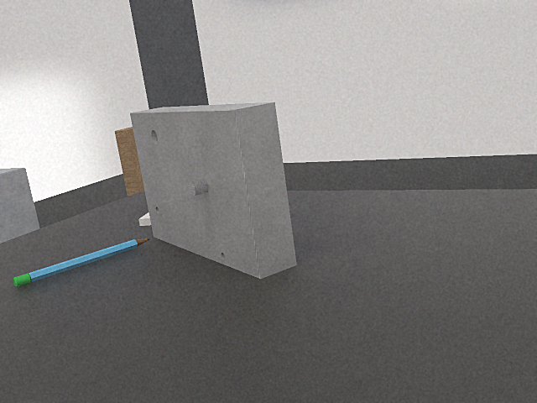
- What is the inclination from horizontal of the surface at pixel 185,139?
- 90 deg
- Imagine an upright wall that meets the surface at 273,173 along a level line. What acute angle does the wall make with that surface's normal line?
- 90 deg
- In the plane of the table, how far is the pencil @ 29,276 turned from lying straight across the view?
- 39 deg
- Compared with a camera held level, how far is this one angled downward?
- 13 deg
